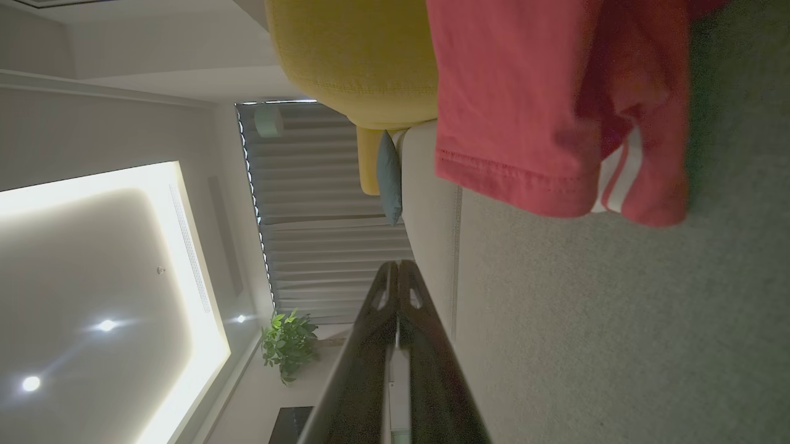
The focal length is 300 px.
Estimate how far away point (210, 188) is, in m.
3.335
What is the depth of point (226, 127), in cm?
342.1
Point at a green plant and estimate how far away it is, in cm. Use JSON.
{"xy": [287, 345], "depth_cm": 358.8}
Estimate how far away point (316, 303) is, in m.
4.447
